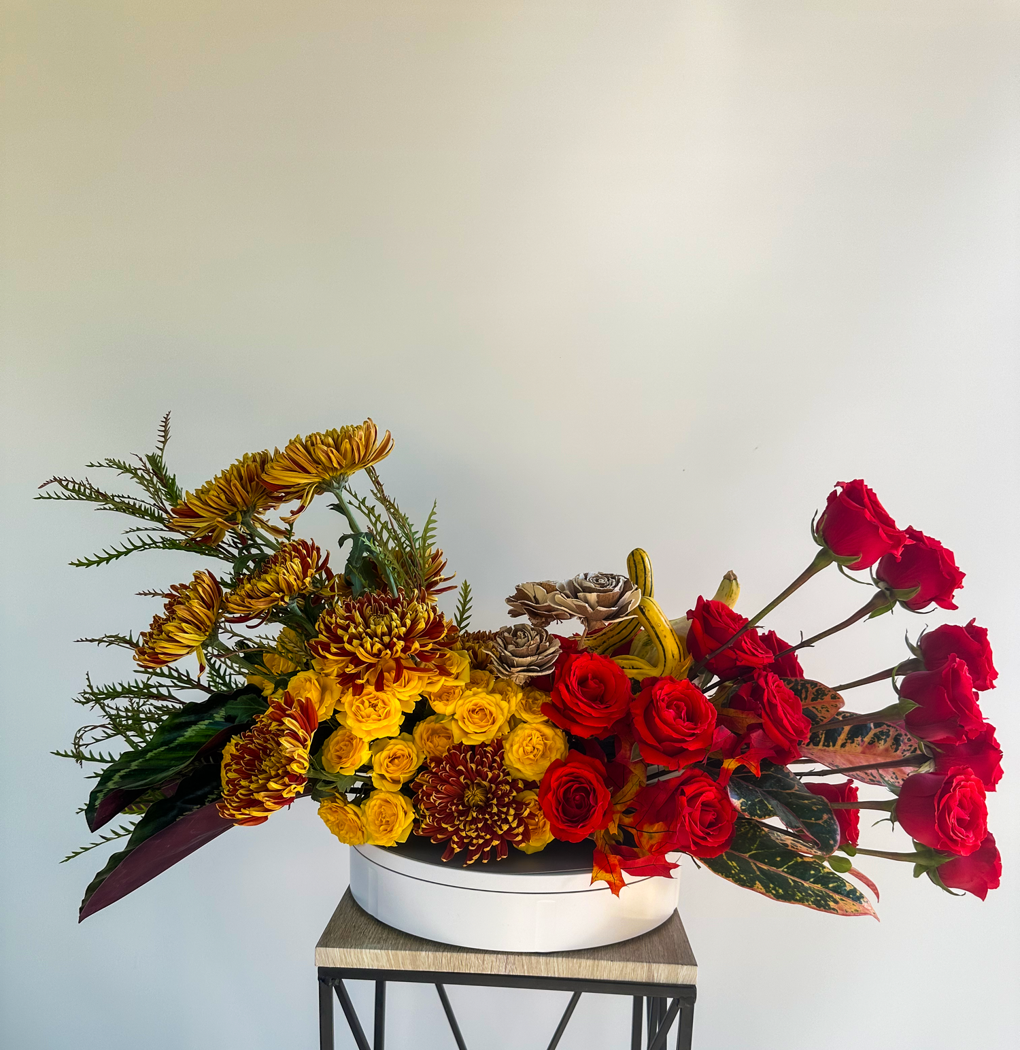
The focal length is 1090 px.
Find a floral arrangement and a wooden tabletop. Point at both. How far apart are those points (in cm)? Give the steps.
Floral arrangement: at (517, 696), depth ≈ 81.1 cm
Wooden tabletop: at (450, 959), depth ≈ 80.5 cm
Difference in the image plane ≈ 20.0 cm
Depth difference = 81.1 - 80.5 = 0.6 cm
Total distance = sqrt(difference in the image plane^2 + depth difference^2) = sqrt(20.0^2 + 0.6^2) = 20.0 cm
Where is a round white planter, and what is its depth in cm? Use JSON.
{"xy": [505, 899], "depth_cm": 79.3}
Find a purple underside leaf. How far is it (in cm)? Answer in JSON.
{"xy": [158, 856], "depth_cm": 76.6}
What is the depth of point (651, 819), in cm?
75.6
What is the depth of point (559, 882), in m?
0.794
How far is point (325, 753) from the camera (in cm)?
79.0
